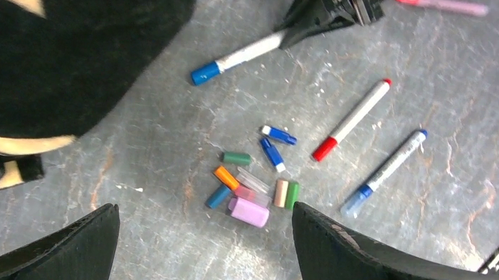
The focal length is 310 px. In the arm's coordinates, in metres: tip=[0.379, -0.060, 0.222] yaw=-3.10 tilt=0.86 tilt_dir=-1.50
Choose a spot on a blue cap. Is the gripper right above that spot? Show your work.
Blue cap: at (208, 71)
Going straight down, the gripper lands at: (212, 182)
Offset right in the image ≈ -0.003 m
Offset up in the image ≈ 0.125 m
Image right, in the arm's axes = (cos(yaw), sin(yaw)) = (cos(-3.10), sin(-3.10)) = (-0.999, -0.042)
Image up, in the arm's axes = (-sin(yaw), cos(yaw)) = (0.042, -0.999)
Move = offset right × image right + offset up × image up = -0.003 × (-0.999, -0.042) + 0.125 × (0.042, -0.999) = (0.008, -0.125) m
Target = tip + move = (0.379, -0.060) + (0.008, -0.125) = (0.387, -0.185) m
Length of the move = √(0.008² + (-0.125)²) = 0.125 m
Lined up (within 0.02 m)? 0.125 ≥ 0.02, so no
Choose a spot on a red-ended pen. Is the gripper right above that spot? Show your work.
Red-ended pen: at (380, 89)
Going straight down, the gripper lands at: (212, 182)
Offset right in the image ≈ 0.193 m
Offset up in the image ≈ 0.105 m
Image right, in the arm's axes = (cos(yaw), sin(yaw)) = (cos(-3.10), sin(-3.10)) = (-0.999, -0.042)
Image up, in the arm's axes = (-sin(yaw), cos(yaw)) = (0.042, -0.999)
Move = offset right × image right + offset up × image up = 0.193 × (-0.999, -0.042) + 0.105 × (0.042, -0.999) = (-0.188, -0.113) m
Target = tip + move = (0.379, -0.060) + (-0.188, -0.113) = (0.191, -0.173) m
Length of the move = √((-0.188)² + (-0.113)²) = 0.219 m
Lined up (within 0.02 m)? 0.219 ≥ 0.02, so no
